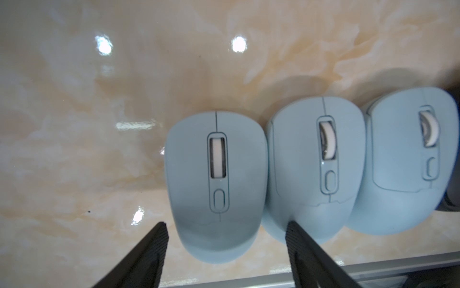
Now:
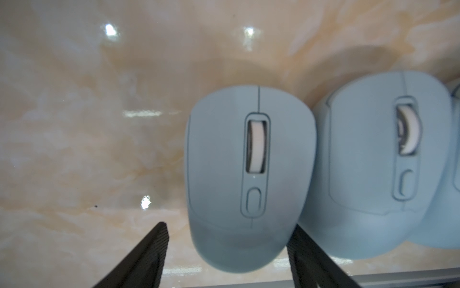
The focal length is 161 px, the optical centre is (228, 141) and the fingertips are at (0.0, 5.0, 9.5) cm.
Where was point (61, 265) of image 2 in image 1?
[55, 269]
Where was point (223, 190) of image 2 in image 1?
[192, 190]
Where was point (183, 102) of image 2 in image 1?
[163, 122]
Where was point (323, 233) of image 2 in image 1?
[276, 224]
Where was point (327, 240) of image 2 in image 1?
[280, 229]
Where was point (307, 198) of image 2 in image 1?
[266, 196]
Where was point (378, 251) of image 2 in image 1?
[319, 236]
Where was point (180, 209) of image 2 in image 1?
[165, 211]
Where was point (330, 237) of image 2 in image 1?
[281, 226]
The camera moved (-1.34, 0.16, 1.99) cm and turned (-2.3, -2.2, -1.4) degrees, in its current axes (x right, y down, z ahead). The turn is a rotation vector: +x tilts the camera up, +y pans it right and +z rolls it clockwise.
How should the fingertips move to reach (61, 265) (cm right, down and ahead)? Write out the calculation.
Same point in image 1: (55, 269)
Lens distortion: small, but non-square pixels can throw off triangulation
Depth by eye ~ 12.6 cm
Right of the camera ~ -13.1 cm
Down from the camera ~ 9.2 cm
Offset = (right, down, depth) - fingertips = (-13.1, 9.2, 12.6) - (0.0, 5.0, 9.5) = (-13.1, 4.2, 3.1) cm
Between the fingers? no
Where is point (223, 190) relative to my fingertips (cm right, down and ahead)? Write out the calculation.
Same point in image 1: (192, 190)
Lens distortion: small
Without the rotation = (192, 190) rotated by (2.3, 2.2, 1.4) degrees = (198, 182)
Shift in x = 198 - 223 = -25 px
Pixels from centre = 198 - 228 = -30 px
Depth = (focal length * move right - pixels from centre * move ahead) / shift = (161 * (-1.34) - (-30) * 1.99) / (-25) = (-215.74 - (-59.7)) / (-25) = -156.04 / (-25) = 6.2 cm
Right of the camera = (x - centre x) * depth / focal length = (223 - 228) * 6.2 / 161 = -0.2 cm
Down from the camera = (y - centre y) * depth / focal length = (190 - 141) * 6.2 / 161 = 1.9 cm
Offset = (right, down, depth) - fingertips = (-0.2, 1.9, 6.2) - (0.0, 5.0, 9.5) = (-0.2, -3.1, -3.3) cm
Between the fingers? no
